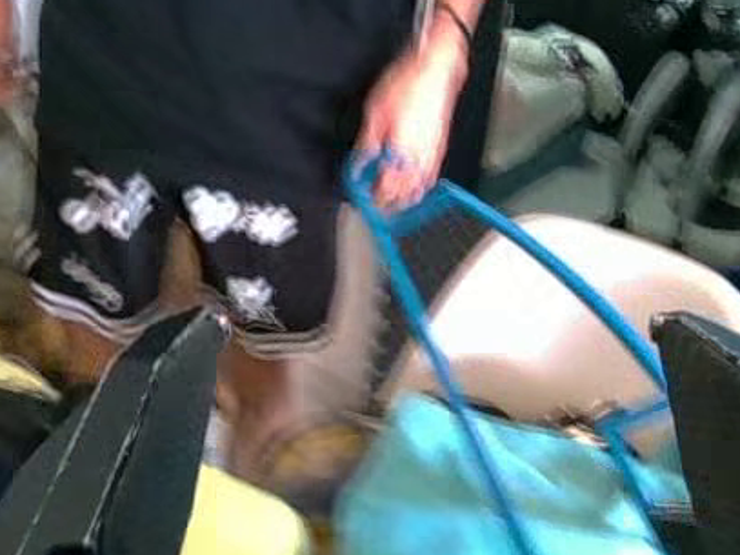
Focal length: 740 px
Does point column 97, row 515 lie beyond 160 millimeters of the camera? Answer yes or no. no
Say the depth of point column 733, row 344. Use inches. About 3.7 inches.
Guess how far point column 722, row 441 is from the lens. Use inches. It's about 3.6 inches away.
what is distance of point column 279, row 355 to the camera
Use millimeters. About 947 millimeters.
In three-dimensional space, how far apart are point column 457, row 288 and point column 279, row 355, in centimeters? About 28.6 centimeters, straight-line.
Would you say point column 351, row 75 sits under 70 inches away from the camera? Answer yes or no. yes
